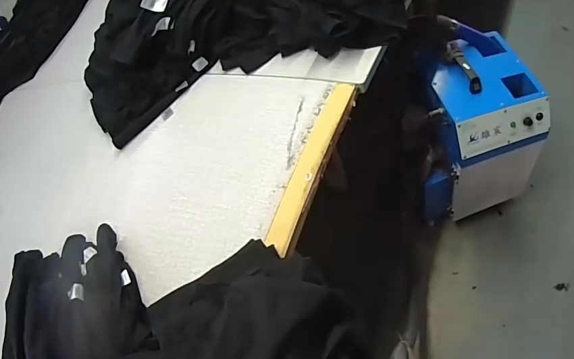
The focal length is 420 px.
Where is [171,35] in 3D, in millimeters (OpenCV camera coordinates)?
(-251, -292, 787)

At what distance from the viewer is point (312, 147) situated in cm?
64.9

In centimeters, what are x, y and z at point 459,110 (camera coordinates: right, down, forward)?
(39.7, -17.6, 92.3)

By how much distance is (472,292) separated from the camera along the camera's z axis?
3.868ft

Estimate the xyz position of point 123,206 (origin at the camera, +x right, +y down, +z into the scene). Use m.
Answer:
(-0.316, 0.032, 0.750)

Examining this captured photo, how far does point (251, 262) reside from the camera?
21.03 inches

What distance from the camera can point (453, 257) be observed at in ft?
4.15

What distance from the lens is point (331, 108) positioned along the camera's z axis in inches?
26.46

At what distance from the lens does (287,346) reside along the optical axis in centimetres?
41.1

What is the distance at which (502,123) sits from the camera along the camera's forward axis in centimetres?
90.2

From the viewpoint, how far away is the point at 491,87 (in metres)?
0.92

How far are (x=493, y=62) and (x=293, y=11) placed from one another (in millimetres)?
574

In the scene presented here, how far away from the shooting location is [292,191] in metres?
0.62

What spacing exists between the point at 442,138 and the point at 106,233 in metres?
0.83

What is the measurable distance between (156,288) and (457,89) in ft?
2.62
